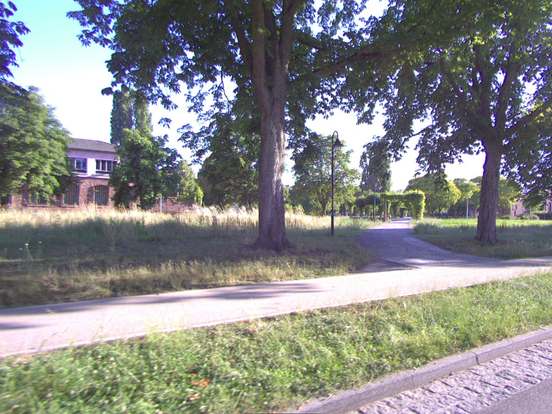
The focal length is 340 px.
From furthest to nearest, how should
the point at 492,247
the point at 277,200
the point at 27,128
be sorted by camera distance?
the point at 27,128, the point at 492,247, the point at 277,200

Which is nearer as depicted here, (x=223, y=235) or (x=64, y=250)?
(x=64, y=250)

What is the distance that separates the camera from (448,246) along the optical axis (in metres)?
12.6

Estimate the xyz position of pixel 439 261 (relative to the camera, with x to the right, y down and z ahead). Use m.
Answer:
(4.73, 1.53, 9.70)

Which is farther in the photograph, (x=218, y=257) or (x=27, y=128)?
(x=27, y=128)

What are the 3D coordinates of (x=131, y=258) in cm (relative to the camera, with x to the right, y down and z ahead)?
(-342, 117, 819)

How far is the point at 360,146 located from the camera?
16.0 metres

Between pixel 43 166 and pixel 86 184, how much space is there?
1631 cm

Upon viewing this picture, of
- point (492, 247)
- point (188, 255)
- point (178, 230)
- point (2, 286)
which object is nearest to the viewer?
point (2, 286)

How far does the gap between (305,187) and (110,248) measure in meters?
29.0

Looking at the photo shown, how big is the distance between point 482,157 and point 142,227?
47.2ft

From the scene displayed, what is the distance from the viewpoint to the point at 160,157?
30.1m

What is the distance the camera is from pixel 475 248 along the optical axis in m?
12.1

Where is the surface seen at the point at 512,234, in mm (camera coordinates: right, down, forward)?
(12475, 1371, 17484)

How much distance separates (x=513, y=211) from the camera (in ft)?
240

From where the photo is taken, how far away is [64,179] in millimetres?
28059

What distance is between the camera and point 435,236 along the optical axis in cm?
1503

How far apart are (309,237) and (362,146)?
4.98m

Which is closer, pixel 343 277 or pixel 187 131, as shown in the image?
pixel 343 277

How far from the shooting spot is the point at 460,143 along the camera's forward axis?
43.9 feet

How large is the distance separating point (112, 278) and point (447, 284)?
6373mm

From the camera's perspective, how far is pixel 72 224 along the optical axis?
15.8m

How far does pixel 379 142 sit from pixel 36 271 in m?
13.8
